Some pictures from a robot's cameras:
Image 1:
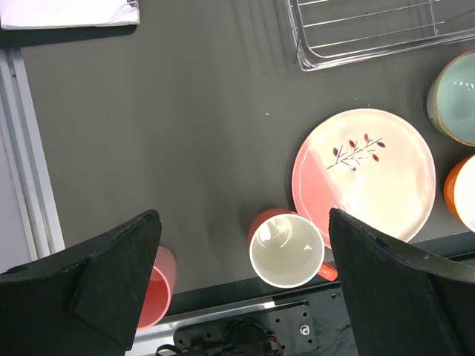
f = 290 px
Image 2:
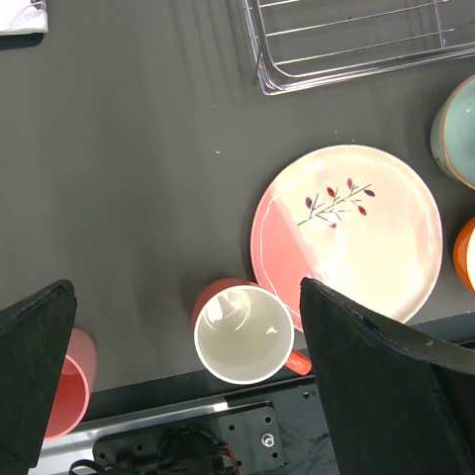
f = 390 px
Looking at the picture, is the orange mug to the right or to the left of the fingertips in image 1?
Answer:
right
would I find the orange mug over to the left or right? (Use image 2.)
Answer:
right
